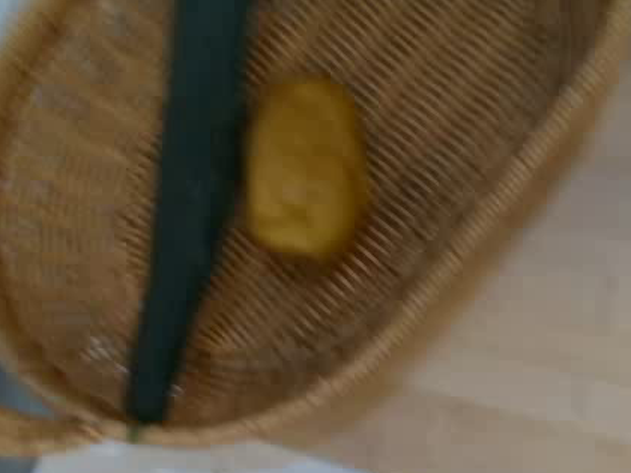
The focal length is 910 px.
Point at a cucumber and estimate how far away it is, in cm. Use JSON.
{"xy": [202, 161], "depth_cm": 38.8}
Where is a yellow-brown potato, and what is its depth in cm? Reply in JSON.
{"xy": [308, 182], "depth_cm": 39.8}
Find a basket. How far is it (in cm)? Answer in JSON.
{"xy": [478, 84], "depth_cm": 45.1}
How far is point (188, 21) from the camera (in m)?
0.39
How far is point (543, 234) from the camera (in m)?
0.44
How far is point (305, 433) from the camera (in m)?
0.45
